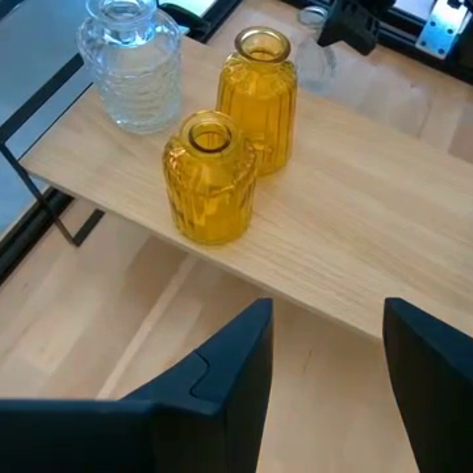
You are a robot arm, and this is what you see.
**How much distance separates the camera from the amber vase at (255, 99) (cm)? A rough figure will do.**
29

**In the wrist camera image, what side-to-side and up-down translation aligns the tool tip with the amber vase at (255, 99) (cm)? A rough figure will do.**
3 to the left / 5 up

